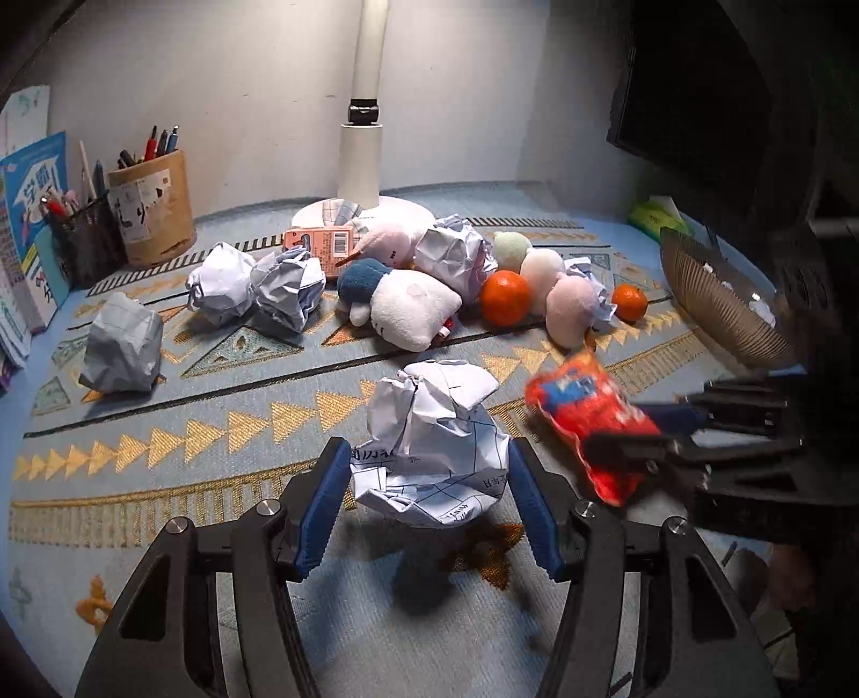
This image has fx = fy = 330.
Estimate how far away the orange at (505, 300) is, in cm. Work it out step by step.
Physical size ≈ 4.0 cm
Edges: (505, 270), (505, 326)
Size in pixels = 326 - 270 = 56 px
Depth = focal length * physical size / size in pixels = 330 * 4.0 / 56 = 23.6 cm
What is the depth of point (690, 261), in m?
0.251
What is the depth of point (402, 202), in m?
0.376
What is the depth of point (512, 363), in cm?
21.6
